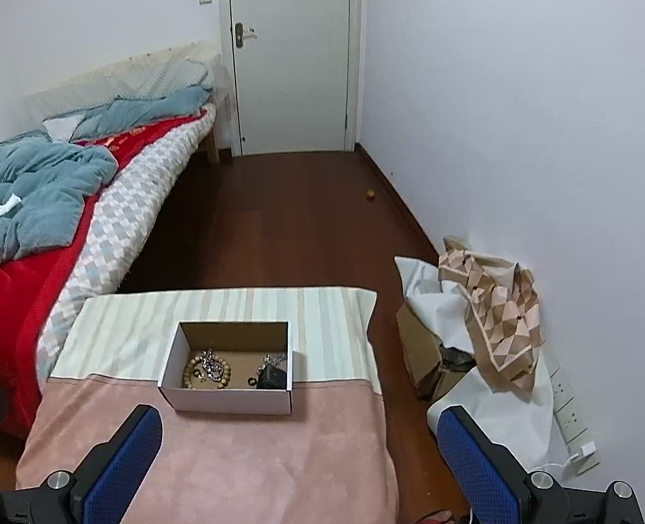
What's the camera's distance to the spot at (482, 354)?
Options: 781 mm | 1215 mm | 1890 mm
781 mm
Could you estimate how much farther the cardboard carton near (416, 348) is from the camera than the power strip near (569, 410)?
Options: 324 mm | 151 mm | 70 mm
324 mm
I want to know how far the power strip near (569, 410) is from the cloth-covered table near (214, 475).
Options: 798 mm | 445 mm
798 mm
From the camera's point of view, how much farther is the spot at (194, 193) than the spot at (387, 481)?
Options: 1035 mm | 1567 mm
1567 mm
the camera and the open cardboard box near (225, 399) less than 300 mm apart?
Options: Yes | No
No
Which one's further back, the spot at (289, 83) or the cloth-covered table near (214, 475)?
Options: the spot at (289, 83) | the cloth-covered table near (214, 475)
the spot at (289, 83)
